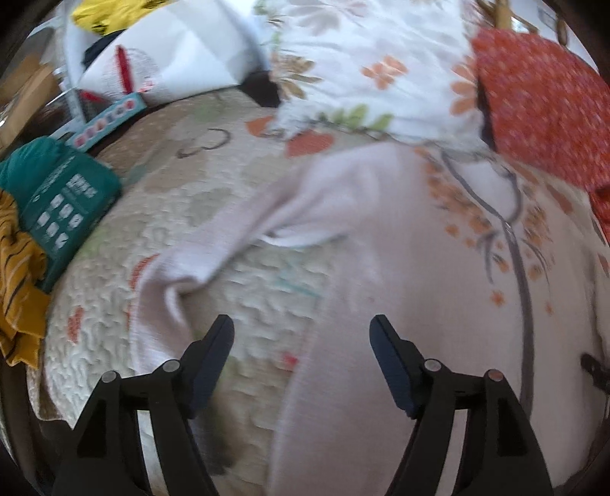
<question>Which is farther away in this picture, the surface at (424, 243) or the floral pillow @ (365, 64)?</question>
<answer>The floral pillow @ (365, 64), I'd say.</answer>
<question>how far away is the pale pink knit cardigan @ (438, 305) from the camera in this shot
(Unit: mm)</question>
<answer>Looks like 163mm.</answer>
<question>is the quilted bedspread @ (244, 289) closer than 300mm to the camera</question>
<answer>Yes.</answer>
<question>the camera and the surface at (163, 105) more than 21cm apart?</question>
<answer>Yes.</answer>
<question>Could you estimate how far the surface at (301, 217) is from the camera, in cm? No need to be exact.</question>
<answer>The surface at (301, 217) sits about 24cm away.</answer>
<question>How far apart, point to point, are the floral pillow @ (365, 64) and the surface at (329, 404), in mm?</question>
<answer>Close to 449mm.</answer>
